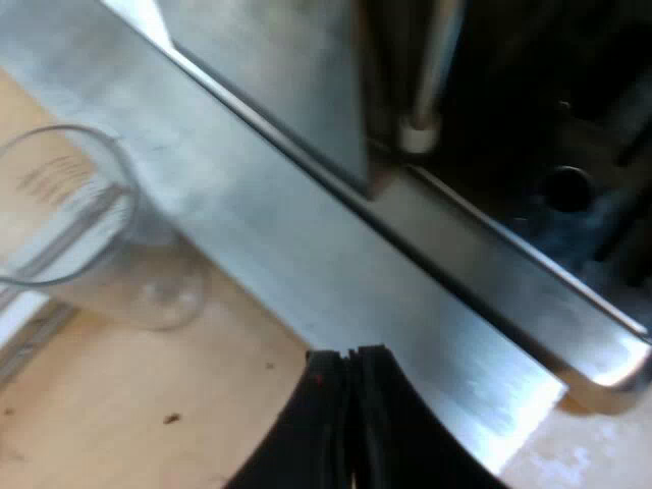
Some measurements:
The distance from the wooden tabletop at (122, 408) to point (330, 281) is 0.117 meters.
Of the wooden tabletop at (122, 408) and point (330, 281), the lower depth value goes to point (330, 281).
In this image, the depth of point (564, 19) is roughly 0.255 meters.
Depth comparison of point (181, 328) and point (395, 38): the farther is point (181, 328).
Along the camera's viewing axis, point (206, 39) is 0.237 meters out.
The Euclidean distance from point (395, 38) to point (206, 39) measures 0.096 meters.
